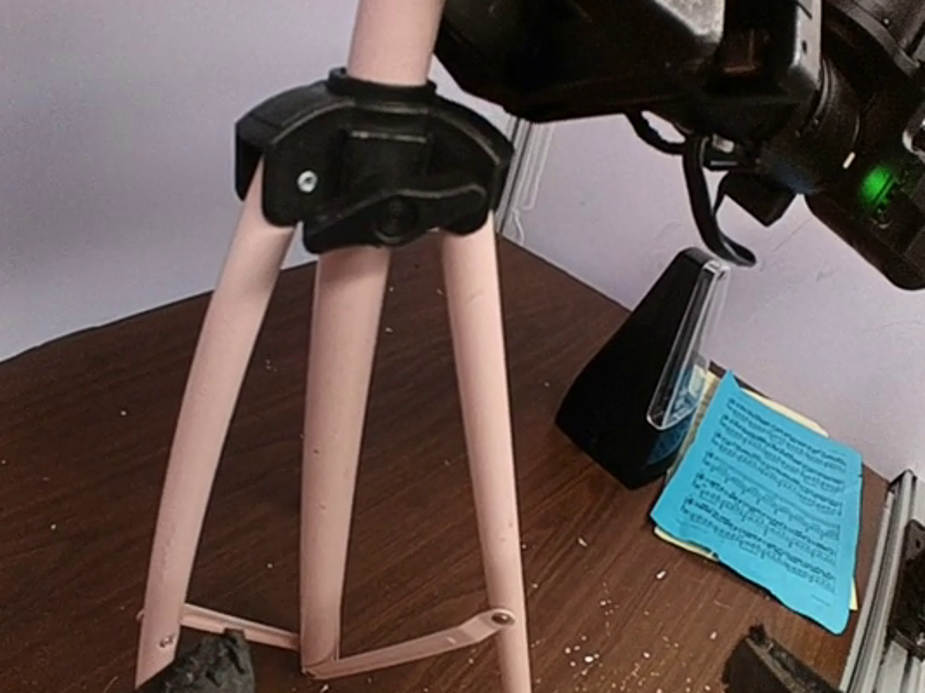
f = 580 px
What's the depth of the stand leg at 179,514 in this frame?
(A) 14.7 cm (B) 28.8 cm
A
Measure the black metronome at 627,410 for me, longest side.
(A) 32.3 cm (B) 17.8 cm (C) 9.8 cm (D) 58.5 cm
B
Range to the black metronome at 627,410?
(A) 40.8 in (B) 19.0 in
B
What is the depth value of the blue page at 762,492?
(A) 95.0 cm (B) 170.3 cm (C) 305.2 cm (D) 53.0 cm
D
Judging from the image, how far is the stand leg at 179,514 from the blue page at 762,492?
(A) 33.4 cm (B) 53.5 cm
B
